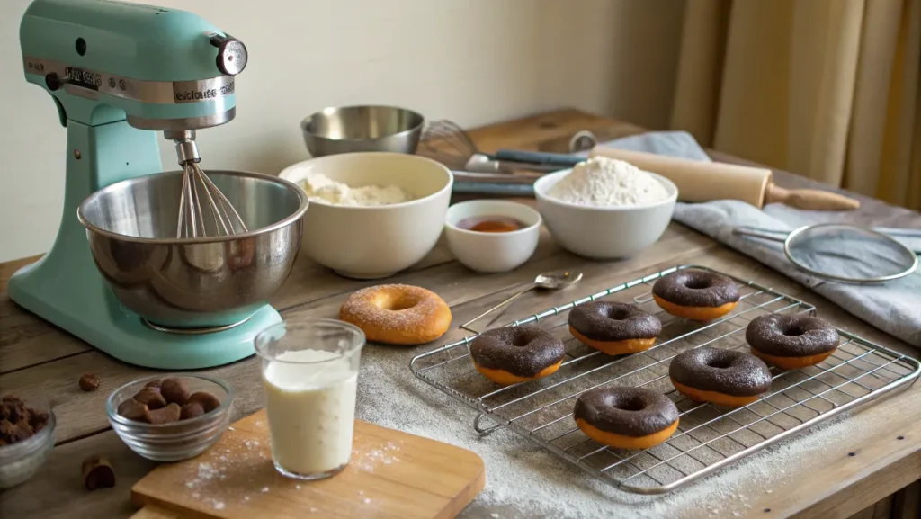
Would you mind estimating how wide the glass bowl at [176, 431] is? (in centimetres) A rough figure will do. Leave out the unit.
10
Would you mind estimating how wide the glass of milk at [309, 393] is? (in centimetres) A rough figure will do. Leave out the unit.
7
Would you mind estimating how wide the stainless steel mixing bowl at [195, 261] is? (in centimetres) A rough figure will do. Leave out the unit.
19
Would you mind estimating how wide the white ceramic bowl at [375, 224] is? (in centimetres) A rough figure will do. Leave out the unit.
16
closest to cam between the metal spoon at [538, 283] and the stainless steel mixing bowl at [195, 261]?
stainless steel mixing bowl
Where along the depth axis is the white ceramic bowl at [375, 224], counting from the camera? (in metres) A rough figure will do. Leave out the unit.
1.51
